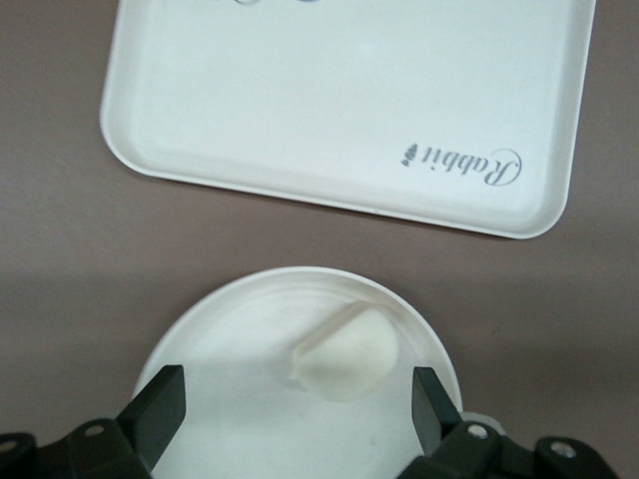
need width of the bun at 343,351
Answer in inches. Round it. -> 3
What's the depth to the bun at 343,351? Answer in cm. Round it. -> 24
